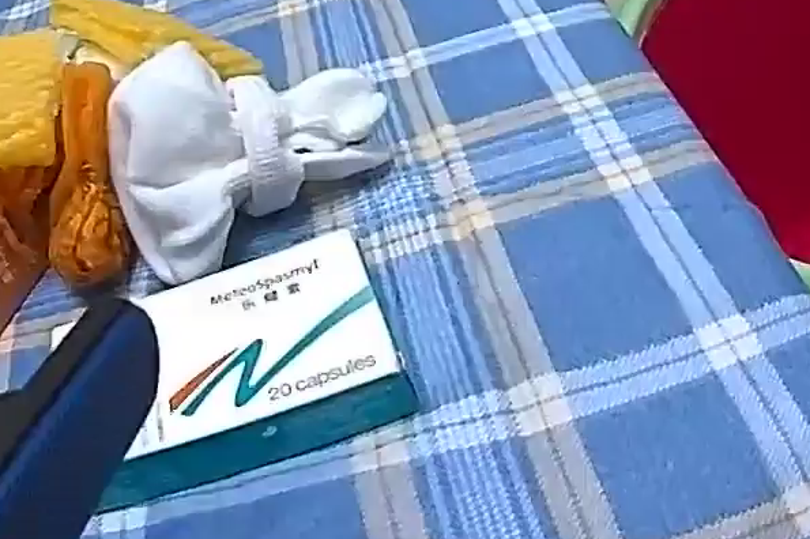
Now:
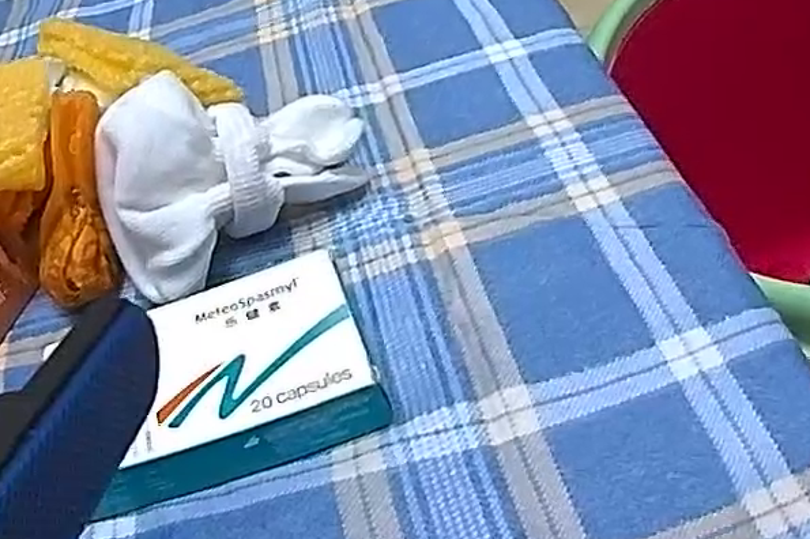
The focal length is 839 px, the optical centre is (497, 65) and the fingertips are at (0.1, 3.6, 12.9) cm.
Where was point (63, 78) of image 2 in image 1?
[75, 50]
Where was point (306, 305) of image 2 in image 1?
[328, 287]
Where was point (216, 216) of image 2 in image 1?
[233, 193]
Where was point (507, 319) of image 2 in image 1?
[536, 303]
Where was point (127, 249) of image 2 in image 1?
[140, 227]
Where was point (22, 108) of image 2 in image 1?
[31, 81]
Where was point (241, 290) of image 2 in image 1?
[259, 271]
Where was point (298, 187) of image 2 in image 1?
[320, 163]
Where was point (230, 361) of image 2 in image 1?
[247, 346]
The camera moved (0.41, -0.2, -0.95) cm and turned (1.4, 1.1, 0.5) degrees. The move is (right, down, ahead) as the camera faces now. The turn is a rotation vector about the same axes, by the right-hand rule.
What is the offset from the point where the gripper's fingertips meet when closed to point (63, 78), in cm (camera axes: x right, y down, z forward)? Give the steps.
Match in image 1: (75, 50)
Lens distortion: too large to triangulate
Depth ≈ 29.1 cm
Right of the camera ≈ -16.7 cm
Down from the camera ≈ 0.5 cm
From the fingertips = (right, down, depth) - fingertips = (-16.7, 0.5, 29.1) - (0.1, 3.6, 12.9) = (-16.8, -3.1, 16.2) cm
Between the fingers? no
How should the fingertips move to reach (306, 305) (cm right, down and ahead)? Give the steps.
Match in image 1: (328, 287)
Lens distortion: small
Corrected for the turn = (328, 287) rotated by (-1.4, -1.1, -0.5) degrees = (312, 312)
Shift in y = 312 - 305 = 7 px, too small to triangulate
Depth ≈ 20.2 cm
Right of the camera ≈ -4.8 cm
Down from the camera ≈ 6.1 cm
From the fingertips = (right, down, depth) - fingertips = (-4.8, 6.1, 20.2) - (0.1, 3.6, 12.9) = (-4.9, 2.5, 7.3) cm
Between the fingers? no
